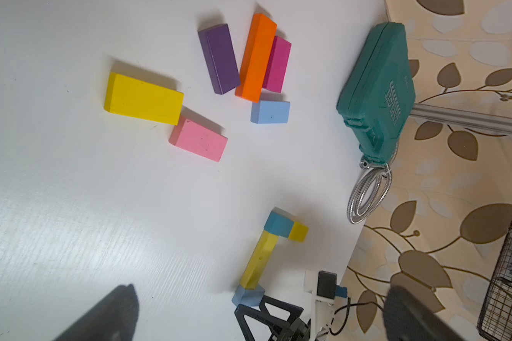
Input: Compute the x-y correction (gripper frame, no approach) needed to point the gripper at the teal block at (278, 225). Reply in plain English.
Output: It's 1.1 inches to the right and 7.8 inches down in the gripper's frame.
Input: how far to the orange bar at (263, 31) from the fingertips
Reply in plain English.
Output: Roughly 10.4 inches.
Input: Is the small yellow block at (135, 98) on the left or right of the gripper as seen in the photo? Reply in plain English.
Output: Left.
